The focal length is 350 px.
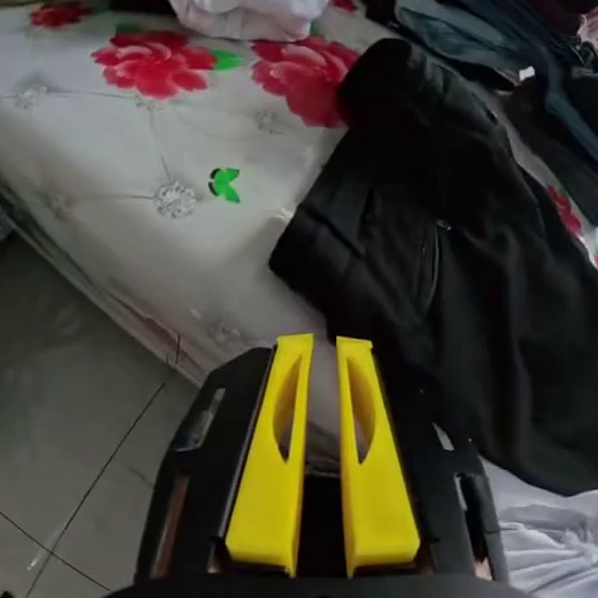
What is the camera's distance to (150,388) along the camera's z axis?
963 mm

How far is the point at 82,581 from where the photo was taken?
2.261ft

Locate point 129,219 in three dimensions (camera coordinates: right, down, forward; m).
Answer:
(-0.137, -0.065, 0.267)

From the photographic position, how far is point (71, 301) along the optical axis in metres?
0.969

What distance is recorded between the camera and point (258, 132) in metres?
0.337

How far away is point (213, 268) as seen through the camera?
0.276m

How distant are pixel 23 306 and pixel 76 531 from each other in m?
0.673

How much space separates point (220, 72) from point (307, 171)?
0.161 meters

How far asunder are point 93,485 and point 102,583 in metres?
0.295

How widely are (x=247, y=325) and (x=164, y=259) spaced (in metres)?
0.085

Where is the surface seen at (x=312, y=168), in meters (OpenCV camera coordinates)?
(0.012, -0.133, 0.347)

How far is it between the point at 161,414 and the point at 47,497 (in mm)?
430

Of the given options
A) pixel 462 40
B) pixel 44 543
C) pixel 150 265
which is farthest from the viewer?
pixel 44 543

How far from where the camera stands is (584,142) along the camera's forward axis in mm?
541

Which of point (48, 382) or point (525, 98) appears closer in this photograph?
point (525, 98)

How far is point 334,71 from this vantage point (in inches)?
16.70

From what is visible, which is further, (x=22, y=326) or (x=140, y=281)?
(x=22, y=326)

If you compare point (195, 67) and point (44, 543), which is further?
point (44, 543)

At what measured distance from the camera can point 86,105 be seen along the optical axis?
10.73 inches

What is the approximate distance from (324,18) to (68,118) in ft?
1.413

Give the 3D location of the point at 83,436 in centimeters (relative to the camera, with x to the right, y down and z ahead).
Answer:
(-61.6, 36.6, 84.9)

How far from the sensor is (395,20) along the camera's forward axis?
20.80 inches

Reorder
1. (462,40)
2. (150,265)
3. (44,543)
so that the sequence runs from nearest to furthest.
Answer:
(150,265)
(462,40)
(44,543)
